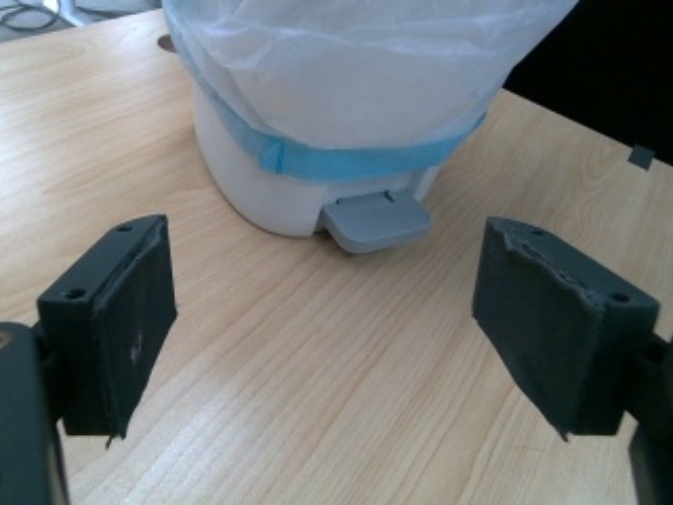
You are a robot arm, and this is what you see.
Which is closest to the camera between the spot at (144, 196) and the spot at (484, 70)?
The spot at (484, 70)

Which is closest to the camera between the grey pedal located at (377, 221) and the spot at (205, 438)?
The spot at (205, 438)

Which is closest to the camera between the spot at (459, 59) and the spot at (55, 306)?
The spot at (55, 306)

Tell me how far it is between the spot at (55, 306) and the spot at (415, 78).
0.176 meters

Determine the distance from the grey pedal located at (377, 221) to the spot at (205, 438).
0.161 meters

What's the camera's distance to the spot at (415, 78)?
0.201 meters

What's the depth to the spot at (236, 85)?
0.221 meters

